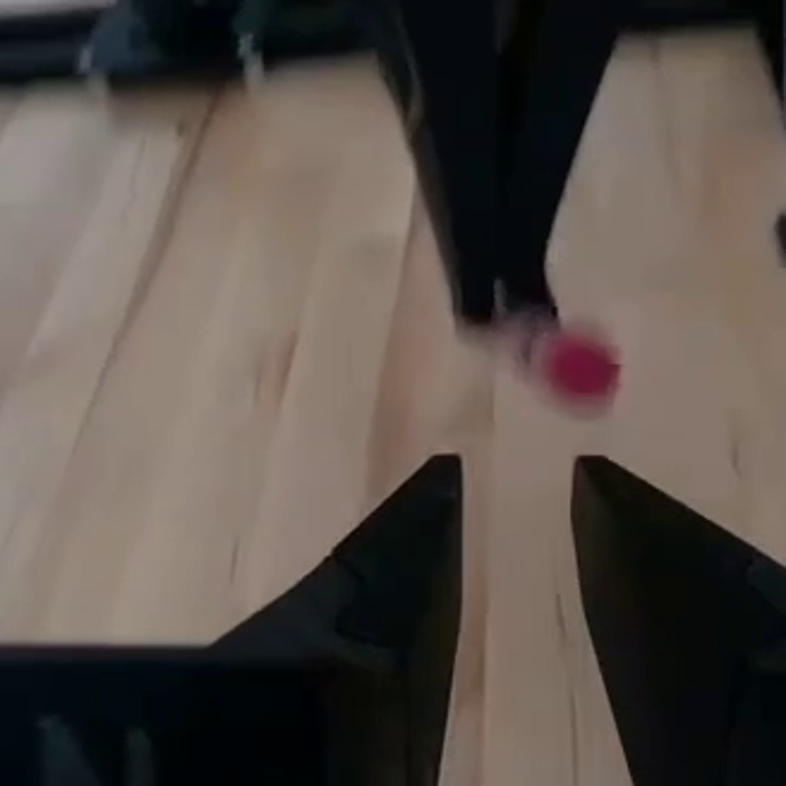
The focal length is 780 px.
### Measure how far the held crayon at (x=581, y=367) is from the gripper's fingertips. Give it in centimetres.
3 centimetres

